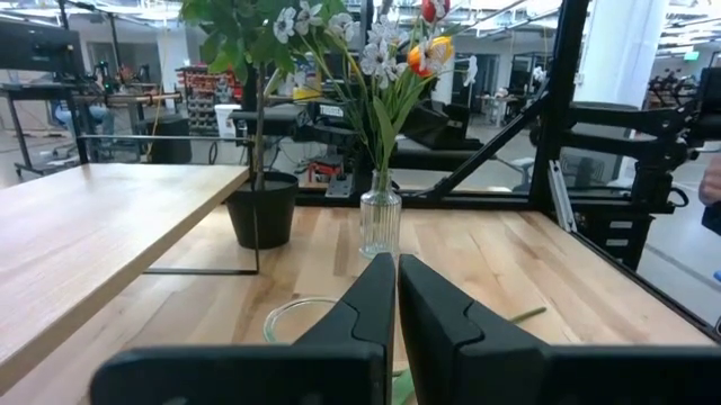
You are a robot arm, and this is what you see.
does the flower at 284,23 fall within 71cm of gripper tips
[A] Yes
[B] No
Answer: A
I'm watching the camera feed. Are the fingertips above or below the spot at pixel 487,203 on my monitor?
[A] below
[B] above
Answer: A
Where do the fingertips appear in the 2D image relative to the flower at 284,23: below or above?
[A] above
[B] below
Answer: B
